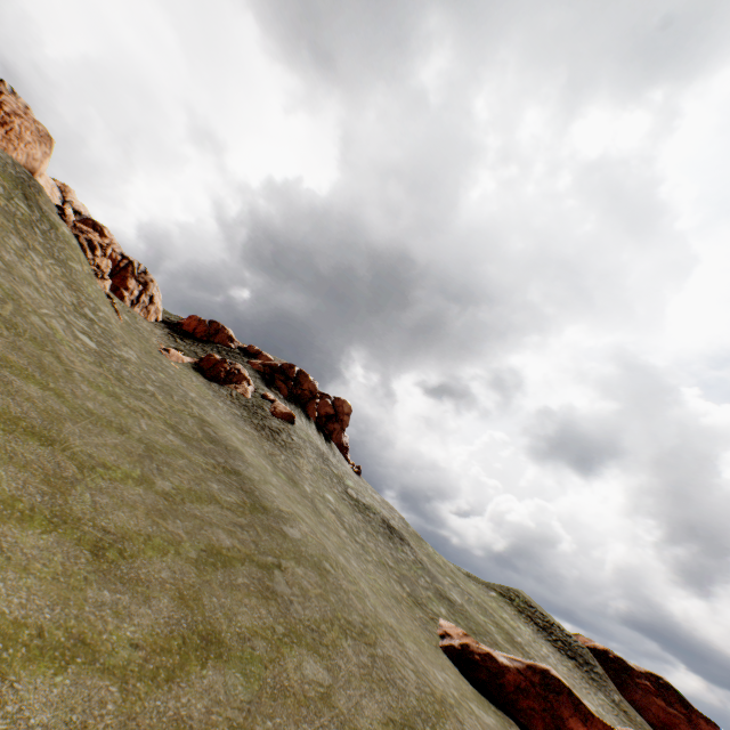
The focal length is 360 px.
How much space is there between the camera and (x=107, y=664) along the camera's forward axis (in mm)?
6266

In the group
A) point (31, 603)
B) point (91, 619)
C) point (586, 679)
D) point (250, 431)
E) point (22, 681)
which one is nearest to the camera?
point (22, 681)

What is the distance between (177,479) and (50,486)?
550 centimetres

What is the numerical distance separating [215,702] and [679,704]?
7400cm

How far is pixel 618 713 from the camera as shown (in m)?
39.8

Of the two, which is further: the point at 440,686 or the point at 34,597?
the point at 440,686

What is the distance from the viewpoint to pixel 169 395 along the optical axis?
23328 millimetres

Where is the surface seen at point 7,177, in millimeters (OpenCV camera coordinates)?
(-25548, -13406, 26078)

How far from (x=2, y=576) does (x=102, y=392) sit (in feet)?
37.9

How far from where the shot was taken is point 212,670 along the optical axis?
25.6ft

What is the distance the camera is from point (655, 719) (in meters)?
48.7

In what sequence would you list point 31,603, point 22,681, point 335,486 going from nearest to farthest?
point 22,681
point 31,603
point 335,486

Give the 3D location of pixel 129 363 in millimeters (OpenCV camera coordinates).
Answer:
(-14469, -105, 22422)

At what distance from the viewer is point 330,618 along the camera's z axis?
1258 cm

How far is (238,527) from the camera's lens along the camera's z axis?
14.1 metres

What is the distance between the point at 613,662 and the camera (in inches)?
2099

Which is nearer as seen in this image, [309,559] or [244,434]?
[309,559]

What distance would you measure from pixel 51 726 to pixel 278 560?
916 centimetres

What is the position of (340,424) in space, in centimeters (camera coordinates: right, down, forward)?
(-390, 953, 5809)

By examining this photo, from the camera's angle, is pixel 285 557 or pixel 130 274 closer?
pixel 285 557

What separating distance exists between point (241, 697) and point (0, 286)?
1775cm

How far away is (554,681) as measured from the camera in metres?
22.1

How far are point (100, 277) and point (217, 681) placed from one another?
1327 inches
